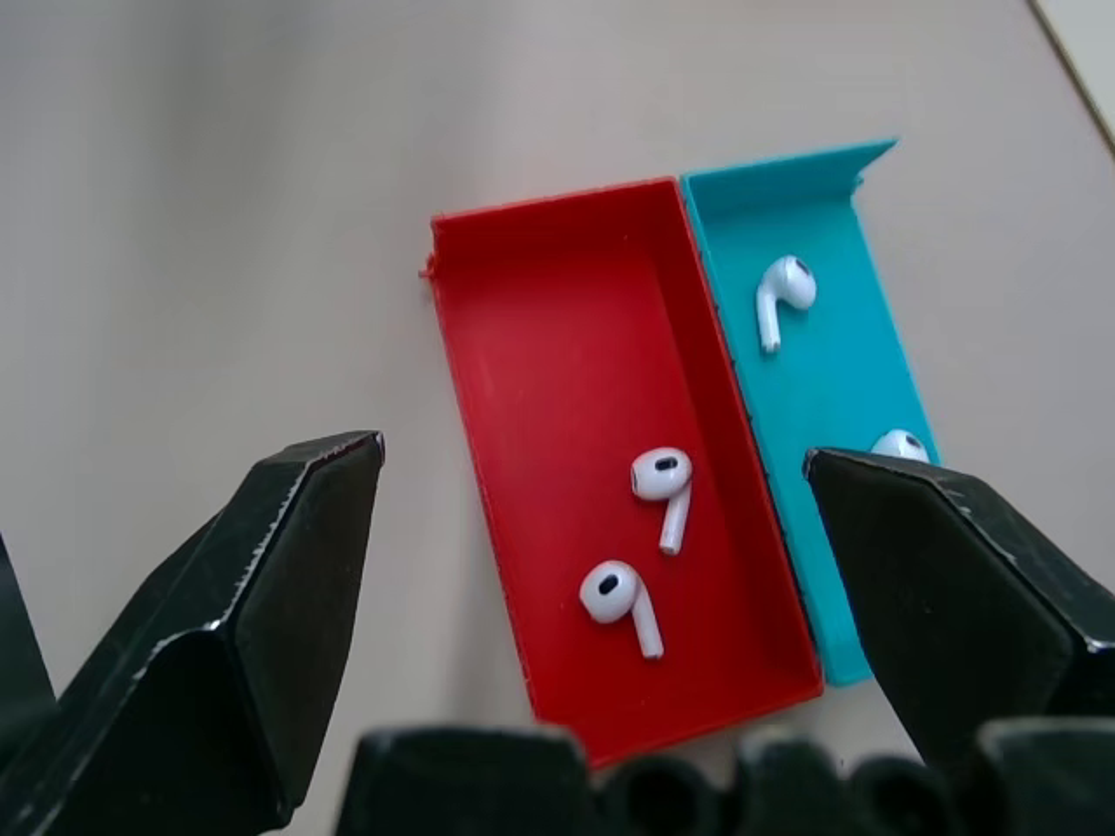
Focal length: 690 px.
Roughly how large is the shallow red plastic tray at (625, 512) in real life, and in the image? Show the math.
Actual span ≈ 15.1 cm
Opposite edges: (538, 202), (689, 735)
Span in the image = √((689 − 538)² + (735 − 202)²) = 554 px
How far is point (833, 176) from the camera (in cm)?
22.2
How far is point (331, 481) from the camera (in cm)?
7.8
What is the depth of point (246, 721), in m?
0.060
